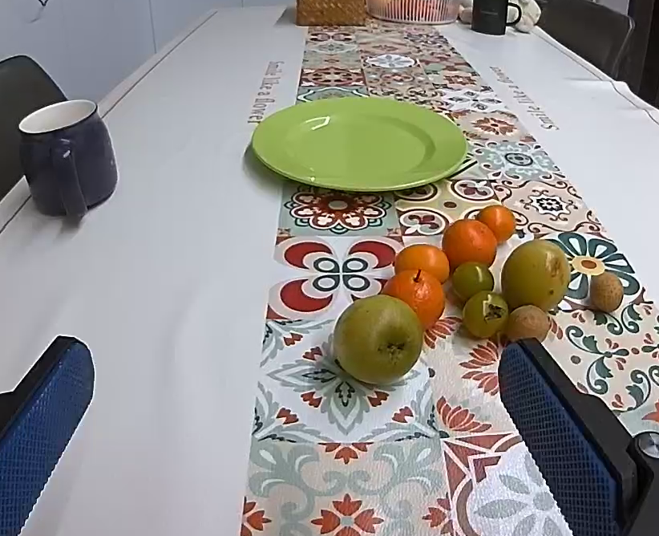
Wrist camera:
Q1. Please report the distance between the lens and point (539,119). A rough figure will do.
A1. 59 cm

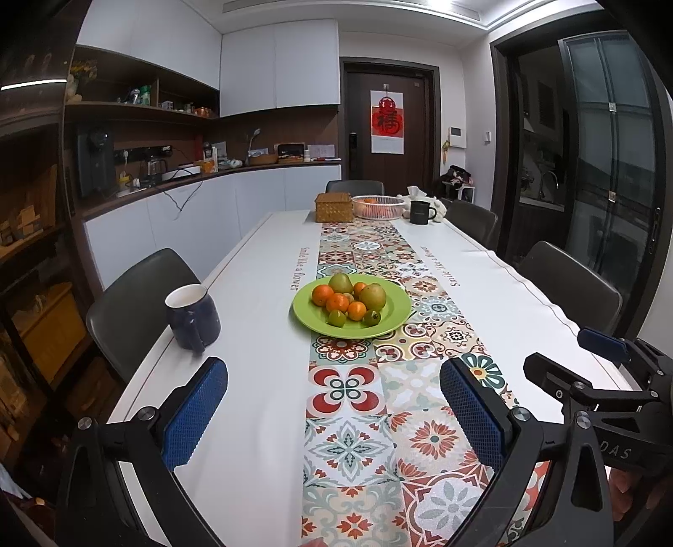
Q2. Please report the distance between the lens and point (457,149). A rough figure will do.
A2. 207 cm

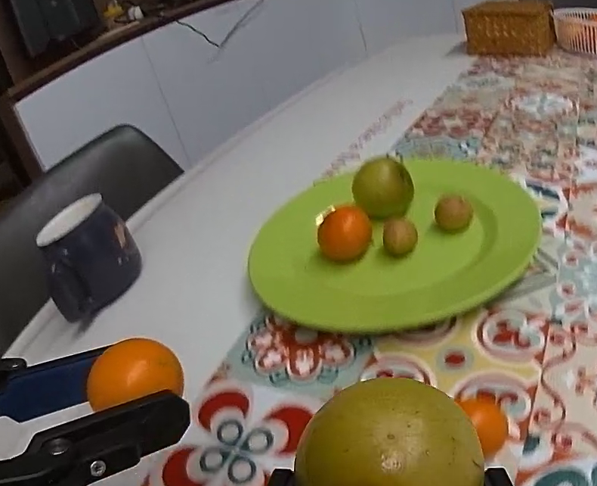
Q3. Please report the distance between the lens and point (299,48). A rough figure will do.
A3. 162 cm

